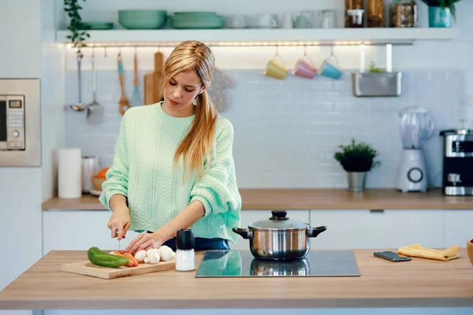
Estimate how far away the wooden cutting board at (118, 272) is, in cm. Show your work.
Edge pixels: (61, 270), (174, 267)
Physical span ~ 35.0 cm
Apparent span = sqrt((174 - 61)**2 + (270 - 267)**2) = 113 px
Focal length ~ 680 px
Distance = focal length * physical span / apparent span = 680 * 35.0 / 113 = 210.6 cm
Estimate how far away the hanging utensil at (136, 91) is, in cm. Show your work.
Edge pixels: (135, 48), (135, 106)
Physical span ~ 37.5 cm
Apparent span = 106 - 48 = 58 px
Distance = focal length * physical span / apparent span = 680 * 37.5 / 58 = 439.7 cm
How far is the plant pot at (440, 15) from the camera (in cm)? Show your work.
Edge pixels: (428, 17), (452, 17)
Physical span ~ 14.9 cm
Apparent span = 452 - 428 = 24 px
Distance = focal length * physical span / apparent span = 680 * 14.9 / 24 = 422.2 cm
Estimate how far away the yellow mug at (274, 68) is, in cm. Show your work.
Edge pixels: (266, 67), (287, 73)
Physical span ~ 14.3 cm
Apparent span = sqrt((287 - 266)**2 + (73 - 67)**2) = 22 px
Distance = focal length * physical span / apparent span = 680 * 14.3 / 22 = 442.0 cm
